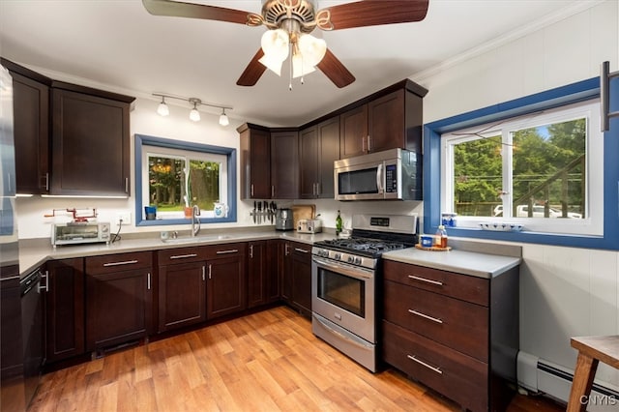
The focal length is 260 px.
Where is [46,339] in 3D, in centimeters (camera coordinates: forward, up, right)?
(188, -98, -193)

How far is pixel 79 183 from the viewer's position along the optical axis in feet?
7.45

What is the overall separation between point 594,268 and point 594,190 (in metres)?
0.47

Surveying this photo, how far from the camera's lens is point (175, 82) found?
8.24 feet

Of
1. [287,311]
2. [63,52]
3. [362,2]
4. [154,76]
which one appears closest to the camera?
[362,2]

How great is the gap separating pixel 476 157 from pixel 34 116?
359 cm

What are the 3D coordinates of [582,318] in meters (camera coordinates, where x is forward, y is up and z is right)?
(1.54, -0.68, 1.64)

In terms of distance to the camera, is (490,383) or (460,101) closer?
(490,383)

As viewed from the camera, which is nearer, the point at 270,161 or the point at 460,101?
the point at 460,101

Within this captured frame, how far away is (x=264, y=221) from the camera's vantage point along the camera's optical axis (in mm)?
3660

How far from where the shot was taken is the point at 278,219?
3527 millimetres

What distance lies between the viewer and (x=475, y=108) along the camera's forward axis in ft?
6.56

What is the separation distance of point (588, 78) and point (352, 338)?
2.30 meters

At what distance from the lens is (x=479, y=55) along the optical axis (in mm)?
1974

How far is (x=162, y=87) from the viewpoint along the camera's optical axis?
8.57 feet

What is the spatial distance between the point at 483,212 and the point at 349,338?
1508 mm

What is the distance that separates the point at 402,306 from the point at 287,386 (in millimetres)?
977

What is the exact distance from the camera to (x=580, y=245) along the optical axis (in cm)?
154

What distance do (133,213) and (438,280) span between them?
2908 mm

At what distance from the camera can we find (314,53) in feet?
4.07

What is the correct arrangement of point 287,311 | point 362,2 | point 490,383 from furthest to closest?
point 287,311 > point 490,383 > point 362,2

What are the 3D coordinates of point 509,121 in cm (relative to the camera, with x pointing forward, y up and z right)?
(195, 64, 152)

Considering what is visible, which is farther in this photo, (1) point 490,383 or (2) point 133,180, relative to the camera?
(2) point 133,180
